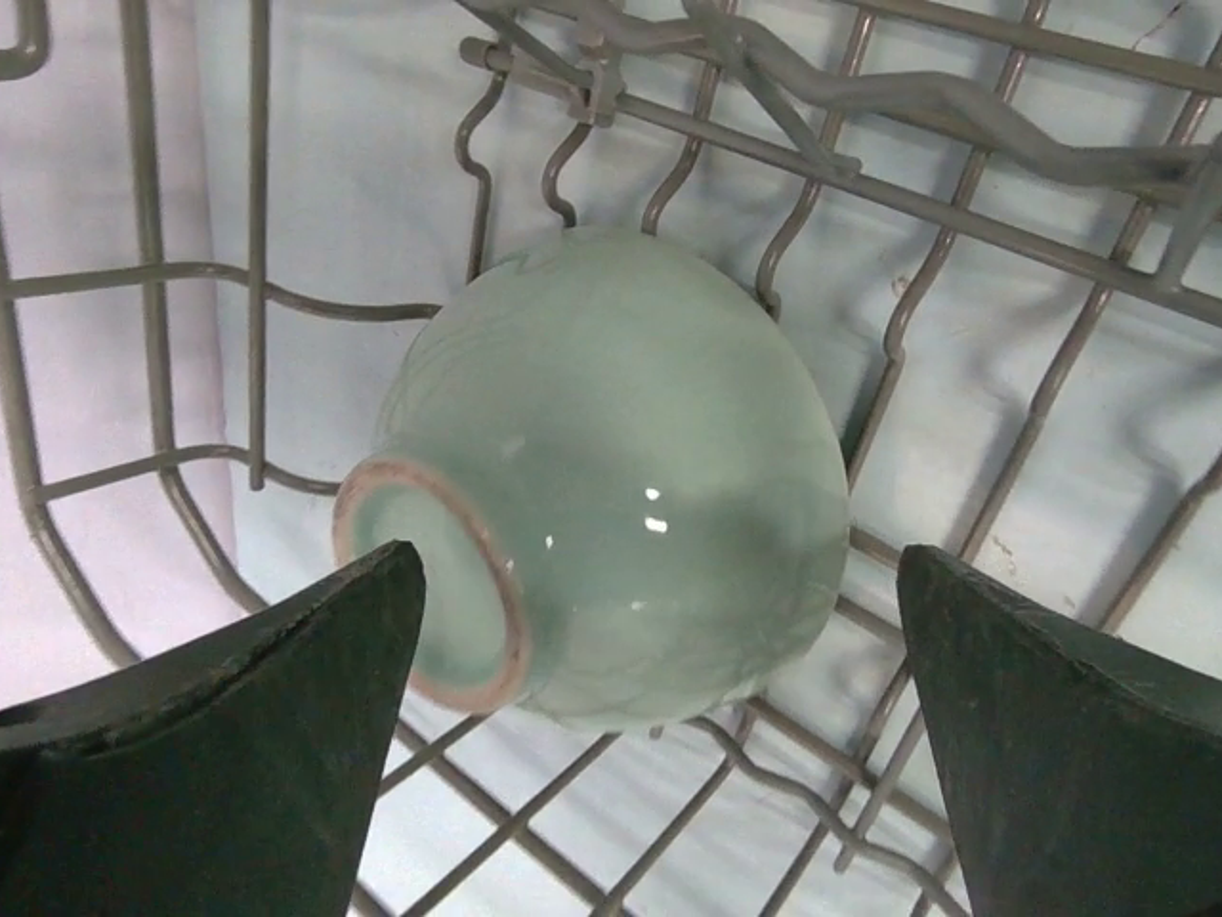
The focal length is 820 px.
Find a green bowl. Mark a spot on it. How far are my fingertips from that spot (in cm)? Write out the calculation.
Where the fingertips would meet: at (655, 559), depth ≈ 14.9 cm
Green bowl: at (604, 472), depth ≈ 14.5 cm
Ahead = object depth − fingertip depth = 14.5 − 14.9 = -0.4 cm
Right of the fingertips ≈ -0.9 cm
Down from the fingertips ≈ -1.6 cm
Straight-line distance = √(ahead² + right² + down²) = √((-0.4)² + (-0.9)² + (-1.6)²) = 1.9 cm
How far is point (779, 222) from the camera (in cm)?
17.1
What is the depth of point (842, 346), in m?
0.171
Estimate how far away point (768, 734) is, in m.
0.213
